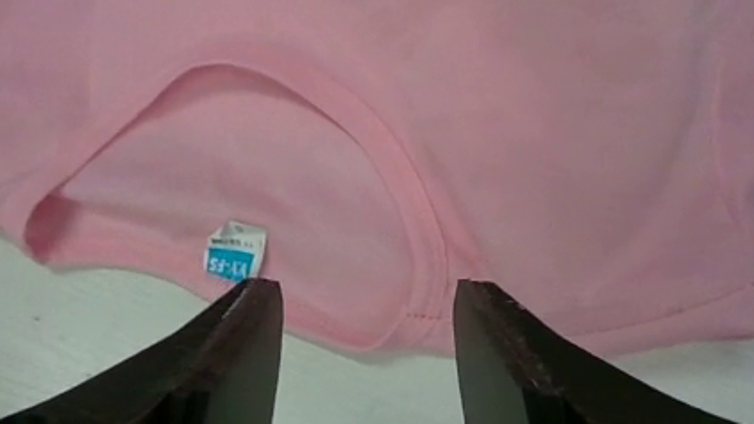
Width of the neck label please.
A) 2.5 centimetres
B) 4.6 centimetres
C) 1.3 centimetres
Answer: A
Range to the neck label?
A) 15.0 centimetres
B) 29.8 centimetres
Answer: B
